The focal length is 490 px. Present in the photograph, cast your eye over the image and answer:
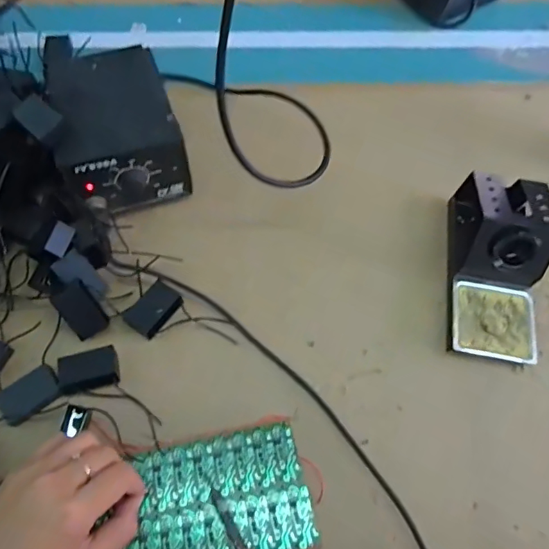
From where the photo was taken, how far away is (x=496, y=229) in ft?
1.42

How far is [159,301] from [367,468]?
0.22m

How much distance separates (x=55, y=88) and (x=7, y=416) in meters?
0.30

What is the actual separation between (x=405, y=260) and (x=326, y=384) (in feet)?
0.49

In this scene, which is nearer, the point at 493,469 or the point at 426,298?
the point at 493,469

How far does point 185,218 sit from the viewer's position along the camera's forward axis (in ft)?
1.57

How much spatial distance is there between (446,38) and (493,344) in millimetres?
397

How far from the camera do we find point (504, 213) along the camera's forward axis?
437mm

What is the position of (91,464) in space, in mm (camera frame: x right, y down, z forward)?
(-122, 126, 316)

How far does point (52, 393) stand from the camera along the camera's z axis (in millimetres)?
393

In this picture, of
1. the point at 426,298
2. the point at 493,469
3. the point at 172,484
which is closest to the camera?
the point at 172,484

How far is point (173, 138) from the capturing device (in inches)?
16.75

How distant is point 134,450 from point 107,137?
0.27 meters

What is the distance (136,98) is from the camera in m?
0.44

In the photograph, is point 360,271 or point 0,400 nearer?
point 0,400

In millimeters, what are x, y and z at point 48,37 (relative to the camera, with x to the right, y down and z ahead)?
(-267, -280, 549)

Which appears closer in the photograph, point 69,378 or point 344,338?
point 69,378

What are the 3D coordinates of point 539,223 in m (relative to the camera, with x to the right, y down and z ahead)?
(0.220, -0.043, 0.433)

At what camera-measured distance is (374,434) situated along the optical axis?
1.390 feet

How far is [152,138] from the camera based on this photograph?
1.387 ft

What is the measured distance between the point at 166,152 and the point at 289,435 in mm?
264

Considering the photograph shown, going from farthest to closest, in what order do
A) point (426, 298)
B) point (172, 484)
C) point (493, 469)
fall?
point (426, 298)
point (493, 469)
point (172, 484)

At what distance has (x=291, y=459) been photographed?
385mm
